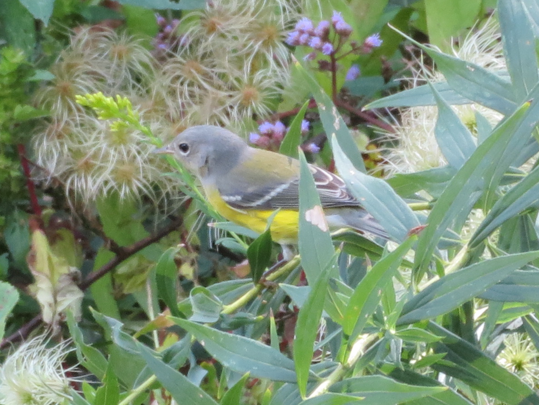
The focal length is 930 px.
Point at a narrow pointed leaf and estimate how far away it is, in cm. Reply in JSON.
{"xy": [310, 327], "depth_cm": 40.7}
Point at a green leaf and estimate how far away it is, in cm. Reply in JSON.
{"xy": [473, 180], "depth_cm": 42.1}
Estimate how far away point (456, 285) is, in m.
0.410
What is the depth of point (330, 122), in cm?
52.8
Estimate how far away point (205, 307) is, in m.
0.464
